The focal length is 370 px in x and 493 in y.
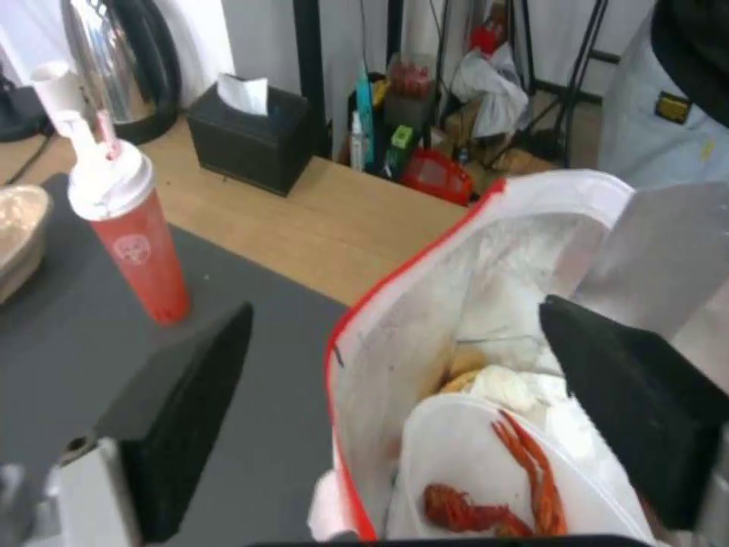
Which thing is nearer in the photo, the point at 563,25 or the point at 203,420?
the point at 203,420

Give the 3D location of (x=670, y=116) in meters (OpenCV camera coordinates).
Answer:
(0.533, -0.208, 0.637)

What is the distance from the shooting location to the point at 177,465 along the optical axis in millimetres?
80

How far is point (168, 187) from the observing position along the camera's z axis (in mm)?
709

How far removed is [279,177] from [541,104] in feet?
7.610

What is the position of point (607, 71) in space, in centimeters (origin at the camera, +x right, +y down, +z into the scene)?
(154.7, -97.7, 233.9)

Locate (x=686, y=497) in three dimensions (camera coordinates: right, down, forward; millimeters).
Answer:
(68, 35, 78)

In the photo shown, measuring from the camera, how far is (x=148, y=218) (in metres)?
0.444

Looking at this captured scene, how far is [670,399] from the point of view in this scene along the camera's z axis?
79 mm

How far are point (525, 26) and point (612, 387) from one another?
249.5 cm

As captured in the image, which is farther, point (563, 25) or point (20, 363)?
point (563, 25)

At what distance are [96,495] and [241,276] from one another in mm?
555

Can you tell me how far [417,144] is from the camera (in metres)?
1.135

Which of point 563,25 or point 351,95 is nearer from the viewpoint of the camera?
point 351,95

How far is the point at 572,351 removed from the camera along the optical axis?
0.112m

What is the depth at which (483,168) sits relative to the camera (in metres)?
1.889

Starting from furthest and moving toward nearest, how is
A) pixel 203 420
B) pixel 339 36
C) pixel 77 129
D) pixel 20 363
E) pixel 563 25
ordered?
pixel 563 25, pixel 339 36, pixel 20 363, pixel 77 129, pixel 203 420

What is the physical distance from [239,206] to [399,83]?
668 mm

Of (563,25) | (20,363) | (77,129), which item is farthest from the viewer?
(563,25)

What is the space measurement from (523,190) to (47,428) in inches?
23.03

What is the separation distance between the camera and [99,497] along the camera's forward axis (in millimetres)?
62

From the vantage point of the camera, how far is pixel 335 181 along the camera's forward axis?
731mm

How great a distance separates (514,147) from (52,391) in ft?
6.843
